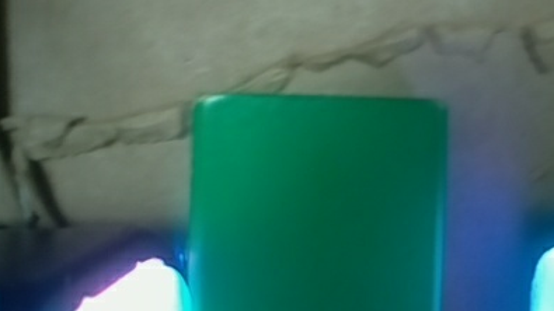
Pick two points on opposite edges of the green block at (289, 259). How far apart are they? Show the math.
Real size: about 2.8 cm
Edges: (190, 259), (442, 259)
Size in pixels = 442 - 190 = 252 px
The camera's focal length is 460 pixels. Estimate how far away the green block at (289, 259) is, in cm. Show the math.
Depth = focal length * real size / size in pixels = 460 * 2.8 / 252 = 5.1 cm
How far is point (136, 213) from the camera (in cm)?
6.5
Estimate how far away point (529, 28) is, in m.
0.064
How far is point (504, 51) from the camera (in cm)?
6.5
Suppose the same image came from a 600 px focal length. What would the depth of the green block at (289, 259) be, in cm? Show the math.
Depth = focal length * real size / size in pixels = 600 * 2.8 / 252 = 6.7 cm
